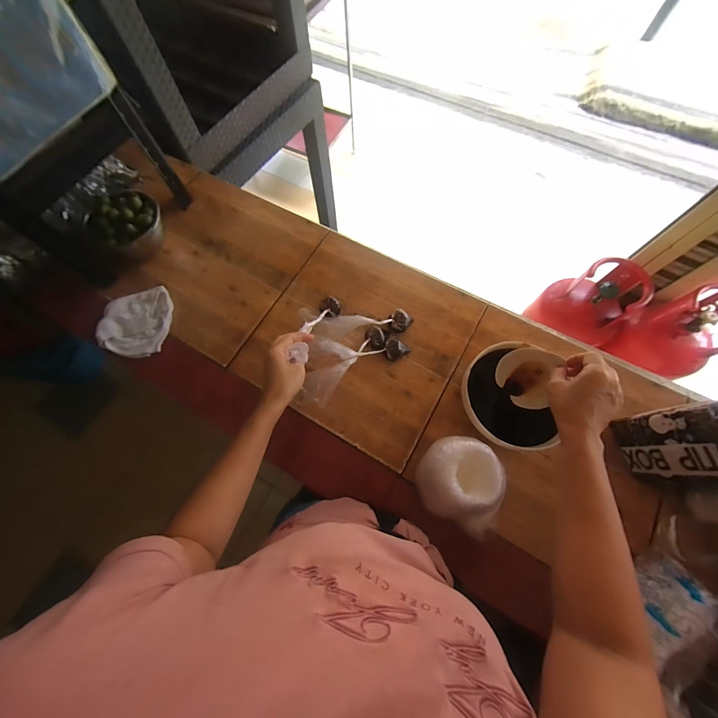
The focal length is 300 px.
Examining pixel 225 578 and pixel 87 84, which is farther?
pixel 87 84

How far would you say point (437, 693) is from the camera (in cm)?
18.2

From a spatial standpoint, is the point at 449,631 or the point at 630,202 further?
the point at 630,202

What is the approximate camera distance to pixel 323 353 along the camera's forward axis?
24.17 inches

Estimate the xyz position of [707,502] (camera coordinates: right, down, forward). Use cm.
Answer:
(55.8, 23.0, 48.5)

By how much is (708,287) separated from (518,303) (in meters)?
1.295

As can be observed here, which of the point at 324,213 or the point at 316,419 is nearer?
the point at 316,419

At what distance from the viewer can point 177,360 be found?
2.023 ft

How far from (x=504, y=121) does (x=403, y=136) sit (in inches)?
24.80

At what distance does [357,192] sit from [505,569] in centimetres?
225.6

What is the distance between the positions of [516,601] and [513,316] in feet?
1.651

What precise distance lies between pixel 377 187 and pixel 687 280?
5.744 feet

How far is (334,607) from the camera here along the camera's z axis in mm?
211

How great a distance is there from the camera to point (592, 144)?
6.511ft

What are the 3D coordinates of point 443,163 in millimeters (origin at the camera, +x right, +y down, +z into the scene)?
(561, -1302, 2020)

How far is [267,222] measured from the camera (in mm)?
726

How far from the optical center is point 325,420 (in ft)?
1.881

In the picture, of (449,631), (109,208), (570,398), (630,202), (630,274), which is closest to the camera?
(449,631)

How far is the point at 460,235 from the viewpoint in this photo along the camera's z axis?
221.9 cm

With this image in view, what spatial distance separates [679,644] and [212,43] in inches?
70.42

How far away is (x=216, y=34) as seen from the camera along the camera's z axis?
0.999m

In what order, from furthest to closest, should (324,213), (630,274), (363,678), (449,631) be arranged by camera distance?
(324,213)
(630,274)
(449,631)
(363,678)

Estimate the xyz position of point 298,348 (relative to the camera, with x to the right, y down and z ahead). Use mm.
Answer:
(-98, -18, 489)
